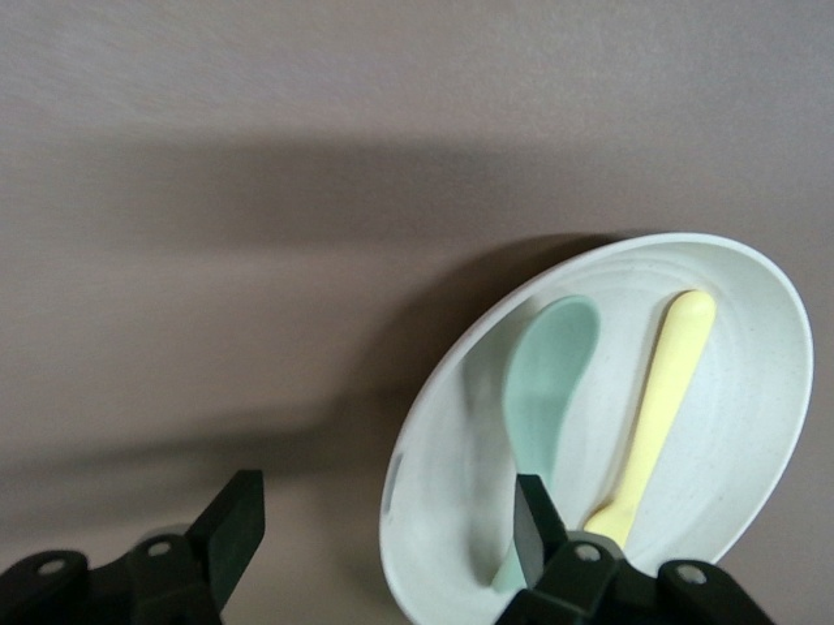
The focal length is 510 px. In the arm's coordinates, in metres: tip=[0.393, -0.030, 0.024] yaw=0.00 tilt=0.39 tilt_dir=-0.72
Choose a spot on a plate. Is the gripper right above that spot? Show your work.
Plate: pixel (447, 498)
Where the gripper would land: (382, 491)
Error right in the image ~ 0.031 m
Error up in the image ~ -0.027 m
Image right, in the arm's axes = (cos(yaw), sin(yaw)) = (cos(0.00), sin(0.00)) = (1.000, 0.000)
Image up, in the arm's axes = (-sin(yaw), cos(yaw)) = (0.000, 1.000)
Move = error right * image right + error up * image up = 0.031 * (1.000, 0.000) + (-0.027) * (0.000, 1.000) = (0.031, -0.027) m
Goal = tip + move = (0.393, -0.030) + (0.031, -0.027) = (0.424, -0.057) m
Length of the move = sqrt(0.031**2 + (-0.027)**2) = 0.041 m
Lined up (within 0.02 m)? 0.041 >= 0.02, so no
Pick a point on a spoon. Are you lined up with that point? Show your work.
Spoon: pixel (554, 348)
Where the gripper would land: (382, 491)
Error right in the image ~ 0.064 m
Error up in the image ~ 0.043 m
Image right, in the arm's axes = (cos(yaw), sin(yaw)) = (cos(0.00), sin(0.00)) = (1.000, 0.000)
Image up, in the arm's axes = (-sin(yaw), cos(yaw)) = (0.000, 1.000)
Move = error right * image right + error up * image up = 0.064 * (1.000, 0.000) + 0.043 * (0.000, 1.000) = (0.064, 0.043) m
Goal = tip + move = (0.393, -0.030) + (0.064, 0.043) = (0.457, 0.013) m
Length of the move = sqrt(0.064**2 + 0.043**2) = 0.077 m
Lined up (within 0.02 m)? 0.077 >= 0.02, so no
